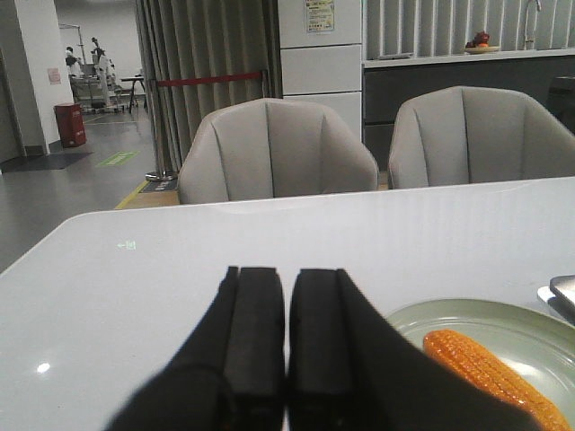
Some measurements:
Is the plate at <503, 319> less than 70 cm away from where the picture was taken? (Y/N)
Y
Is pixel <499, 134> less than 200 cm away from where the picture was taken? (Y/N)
Y
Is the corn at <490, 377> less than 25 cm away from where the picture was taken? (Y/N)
N
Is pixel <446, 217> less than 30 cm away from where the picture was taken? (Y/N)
N
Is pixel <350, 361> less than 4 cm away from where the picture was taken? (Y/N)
N
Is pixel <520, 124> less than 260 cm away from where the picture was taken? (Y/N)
Y
